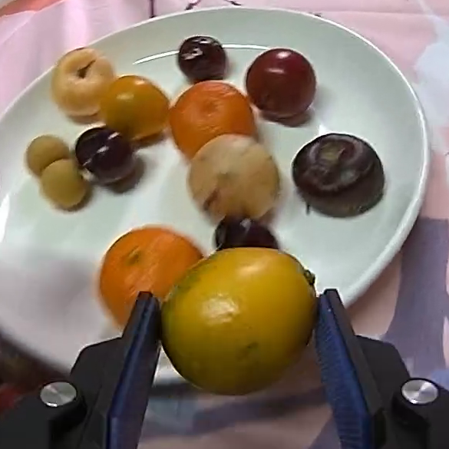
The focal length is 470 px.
<question>Is the pale yellow round fruit seen at 240,315's width under 6 centimeters?</question>
<answer>yes</answer>
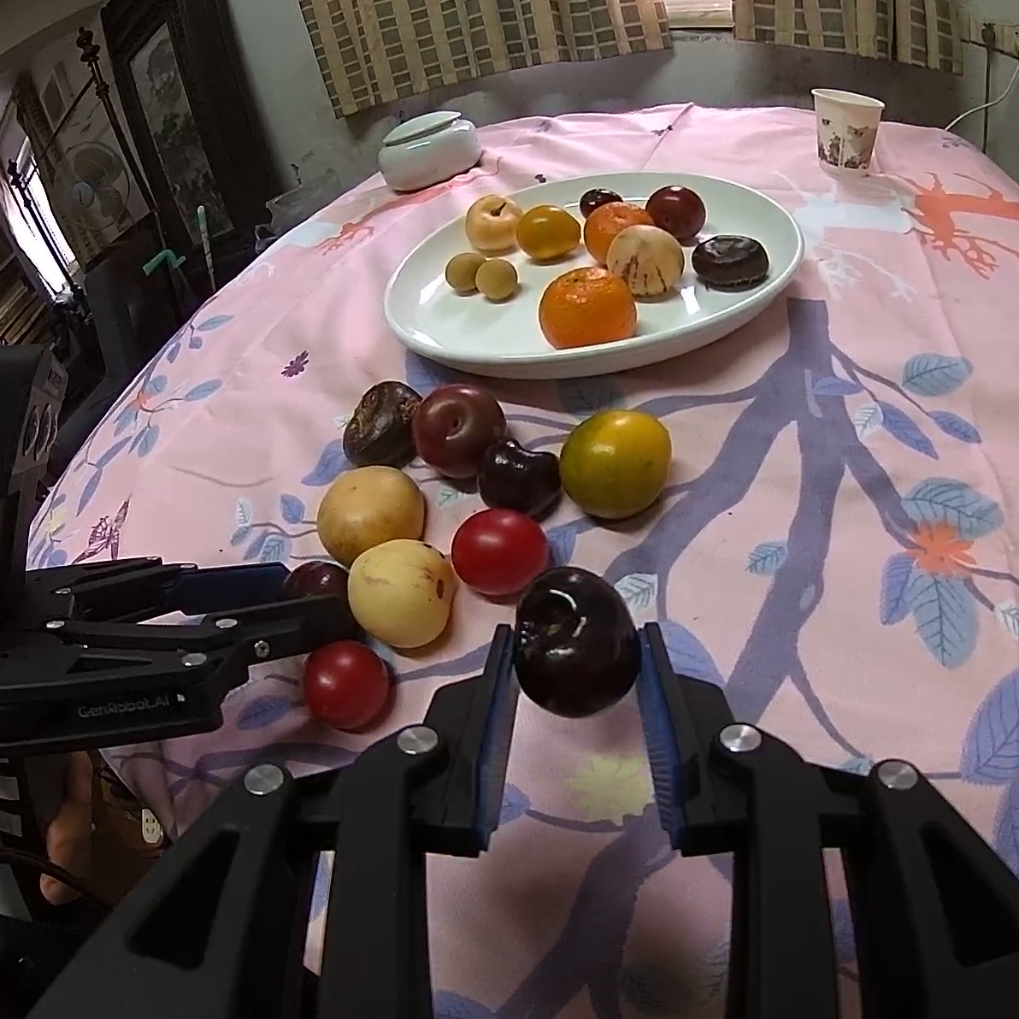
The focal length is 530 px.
<question>Is the yellow-green fruit seen at 613,460's width under 6 centimeters?</question>
<answer>yes</answer>
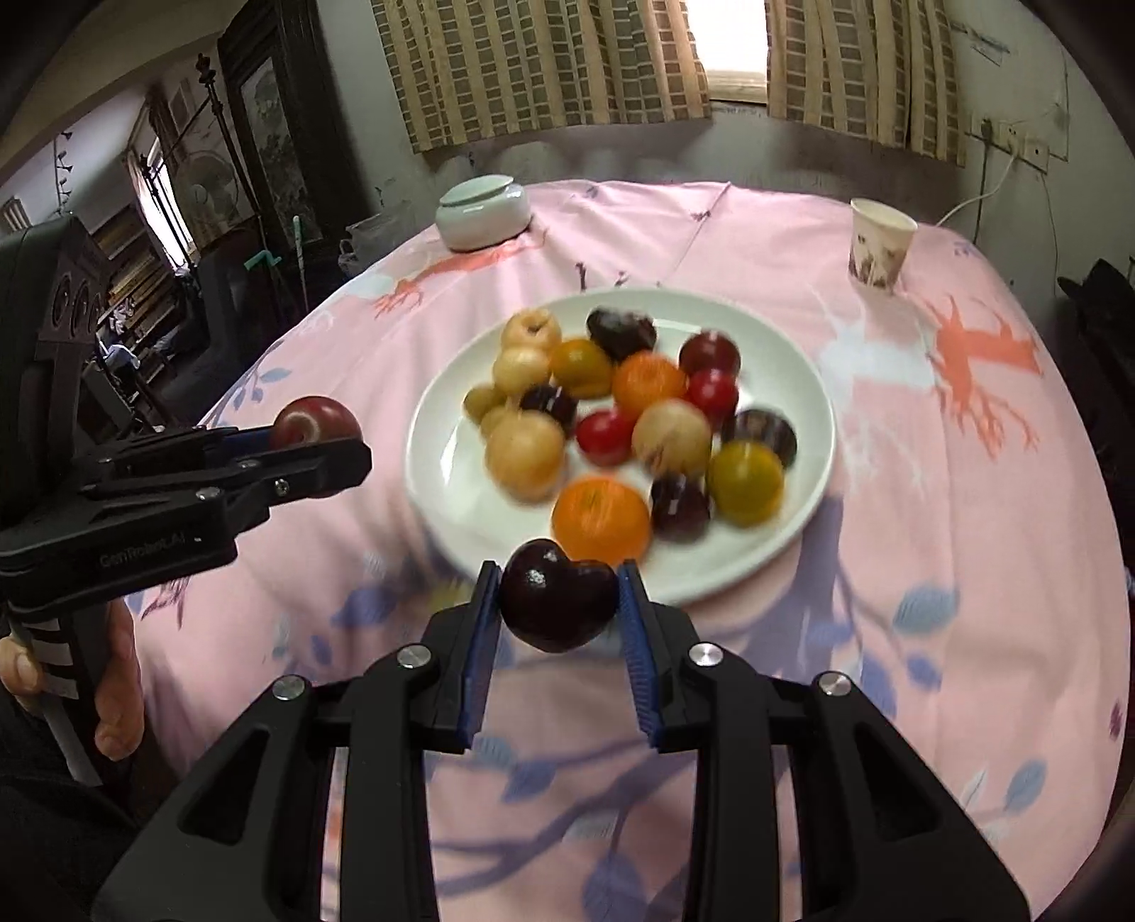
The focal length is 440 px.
<question>Is the dark plum seen at 557,603's width under 5.5 centimeters?</question>
<answer>yes</answer>
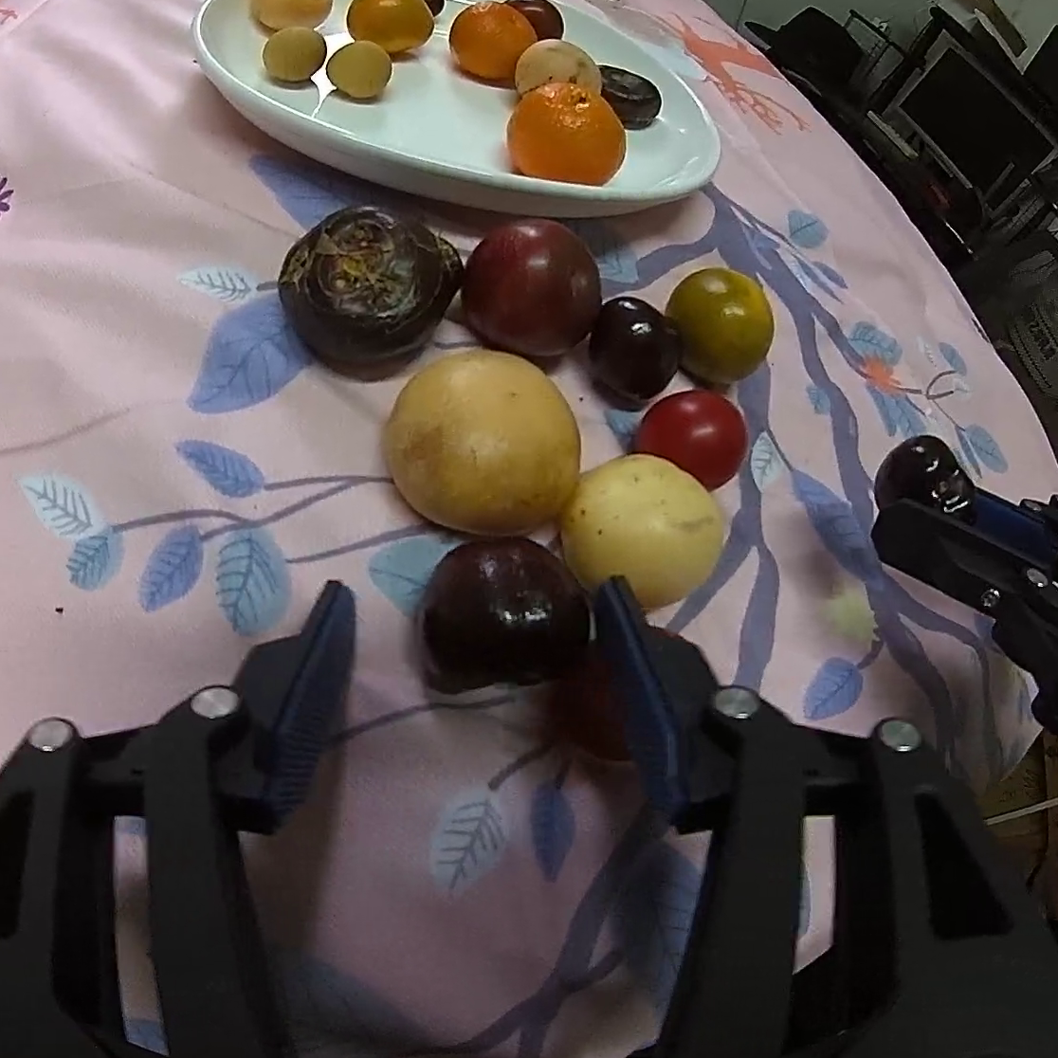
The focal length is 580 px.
<question>Is the dark purple fruit seen at 501,613's width under 6 centimeters?</question>
<answer>yes</answer>
